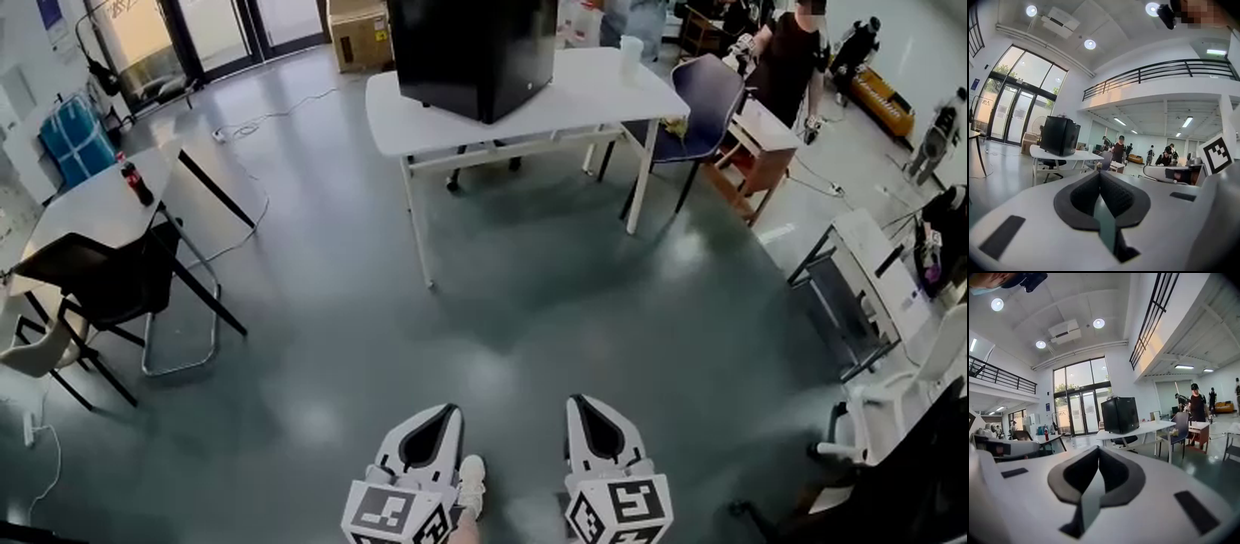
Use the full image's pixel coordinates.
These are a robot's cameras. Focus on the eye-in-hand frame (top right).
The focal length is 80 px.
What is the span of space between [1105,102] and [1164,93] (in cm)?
187.1

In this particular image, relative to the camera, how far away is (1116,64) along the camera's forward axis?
3112mm

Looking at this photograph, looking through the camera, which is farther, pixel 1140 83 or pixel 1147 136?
pixel 1147 136

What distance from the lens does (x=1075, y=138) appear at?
1.20 metres

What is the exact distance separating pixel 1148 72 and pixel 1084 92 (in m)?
3.54

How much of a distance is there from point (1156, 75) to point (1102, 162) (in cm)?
298.9

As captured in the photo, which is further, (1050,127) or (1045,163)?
(1045,163)

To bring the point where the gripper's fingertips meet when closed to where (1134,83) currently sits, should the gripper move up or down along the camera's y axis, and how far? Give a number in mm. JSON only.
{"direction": "up", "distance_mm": 1771}

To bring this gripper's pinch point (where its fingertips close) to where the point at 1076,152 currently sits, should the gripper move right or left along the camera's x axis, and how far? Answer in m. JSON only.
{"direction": "left", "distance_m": 0.535}

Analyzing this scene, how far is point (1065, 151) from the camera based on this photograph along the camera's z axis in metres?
0.95

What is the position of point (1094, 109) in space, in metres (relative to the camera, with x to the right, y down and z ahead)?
(-0.543, -1.446, 4.309)

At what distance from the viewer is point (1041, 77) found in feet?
8.65

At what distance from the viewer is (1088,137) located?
4.93 m

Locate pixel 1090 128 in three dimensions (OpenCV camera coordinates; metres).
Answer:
(-0.917, -0.453, 4.942)

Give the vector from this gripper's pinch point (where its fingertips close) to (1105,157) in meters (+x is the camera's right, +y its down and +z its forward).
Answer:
(0.033, 0.471, 1.784)

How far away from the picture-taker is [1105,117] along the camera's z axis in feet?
16.89

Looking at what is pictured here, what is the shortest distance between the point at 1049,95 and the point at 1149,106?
446.5cm

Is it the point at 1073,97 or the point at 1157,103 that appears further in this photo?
the point at 1073,97

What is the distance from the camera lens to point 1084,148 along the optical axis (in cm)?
423.9

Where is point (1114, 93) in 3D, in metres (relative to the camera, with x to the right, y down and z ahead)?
(0.350, -1.431, 2.546)

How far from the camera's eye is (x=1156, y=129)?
5228 millimetres

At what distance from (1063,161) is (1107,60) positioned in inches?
194.29

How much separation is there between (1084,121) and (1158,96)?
3.88 metres

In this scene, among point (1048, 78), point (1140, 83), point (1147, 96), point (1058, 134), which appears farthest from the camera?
point (1048, 78)

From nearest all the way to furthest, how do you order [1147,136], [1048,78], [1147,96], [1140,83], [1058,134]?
[1058,134] → [1147,96] → [1140,83] → [1048,78] → [1147,136]

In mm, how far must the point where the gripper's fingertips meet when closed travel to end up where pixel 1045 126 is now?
1155

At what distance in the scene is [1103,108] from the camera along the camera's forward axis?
3912 millimetres
